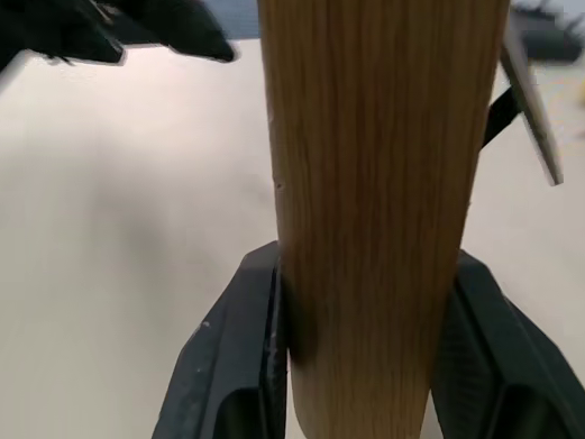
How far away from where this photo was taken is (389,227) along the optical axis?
6.5cm

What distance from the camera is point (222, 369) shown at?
6.1cm

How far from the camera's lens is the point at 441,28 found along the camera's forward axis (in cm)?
5.4

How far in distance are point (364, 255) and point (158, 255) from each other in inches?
7.62

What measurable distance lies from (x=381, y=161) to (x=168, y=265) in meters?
0.19

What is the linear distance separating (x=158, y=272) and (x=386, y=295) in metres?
0.18

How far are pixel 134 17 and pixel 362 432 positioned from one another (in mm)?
198

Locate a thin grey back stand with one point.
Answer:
[529,99]

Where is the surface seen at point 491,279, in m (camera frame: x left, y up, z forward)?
(-0.033, -0.010, 0.072)

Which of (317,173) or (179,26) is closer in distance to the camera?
(317,173)

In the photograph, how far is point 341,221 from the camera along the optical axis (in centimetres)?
6.5

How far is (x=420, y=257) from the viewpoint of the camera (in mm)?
67

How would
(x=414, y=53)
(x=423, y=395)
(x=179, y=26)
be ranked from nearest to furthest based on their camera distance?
1. (x=414, y=53)
2. (x=423, y=395)
3. (x=179, y=26)

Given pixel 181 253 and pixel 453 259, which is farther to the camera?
pixel 181 253

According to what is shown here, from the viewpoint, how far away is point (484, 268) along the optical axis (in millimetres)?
74

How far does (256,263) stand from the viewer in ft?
0.26

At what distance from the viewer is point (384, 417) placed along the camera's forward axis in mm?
90

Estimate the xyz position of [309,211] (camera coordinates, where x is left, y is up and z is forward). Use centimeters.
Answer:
(-0.2, 0.1, 6.5)
